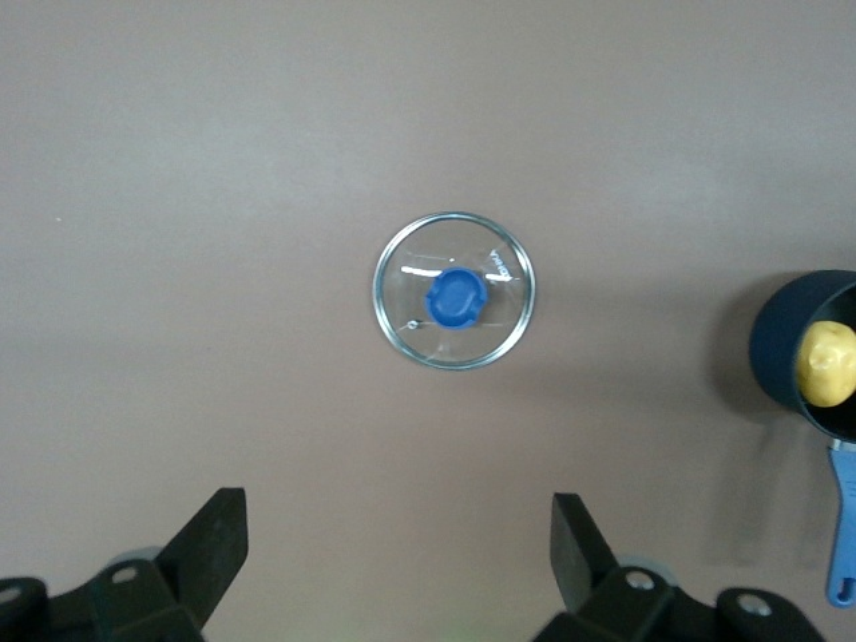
Operator: Stitching this image onto the left end of a panorama, would the potato sit nearer the stitch line than the far edge?
Robot: yes
Operator: If the potato and the lid were both pushed leftward across the camera's view, which of the lid or the potato would be in the lead?
Robot: the lid
Operator: If the hand sits mid-frame, which side of it, left or right, has more room to spare because of the pot at (783, 355)?
Robot: left
